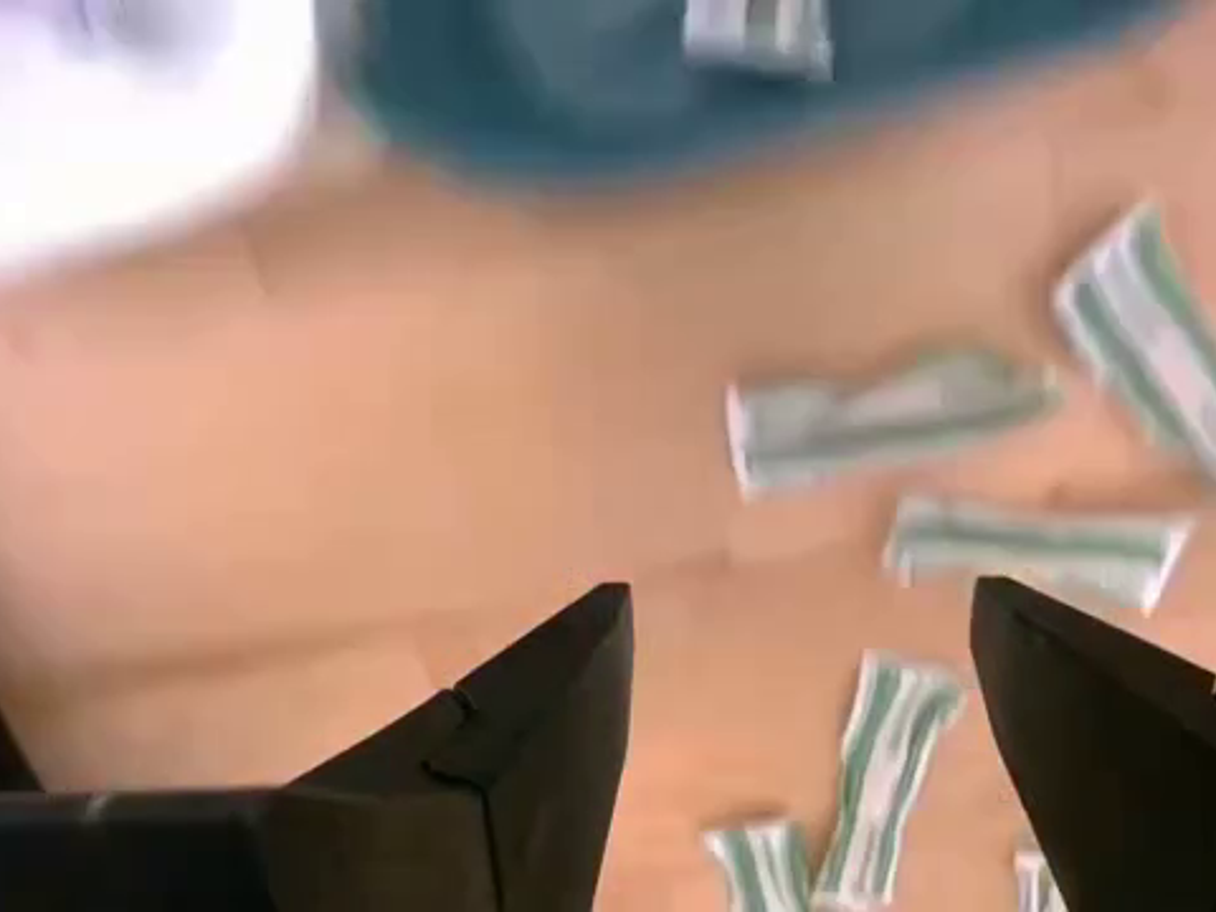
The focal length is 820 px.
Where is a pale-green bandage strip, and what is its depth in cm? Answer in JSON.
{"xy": [756, 849], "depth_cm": 25.2}
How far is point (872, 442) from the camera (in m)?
0.214
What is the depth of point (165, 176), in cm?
18.2
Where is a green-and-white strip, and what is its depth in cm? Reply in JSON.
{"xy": [1128, 307], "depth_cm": 20.8}
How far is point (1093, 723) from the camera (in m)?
0.076
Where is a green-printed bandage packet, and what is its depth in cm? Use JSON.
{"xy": [1088, 556], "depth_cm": 22.8}
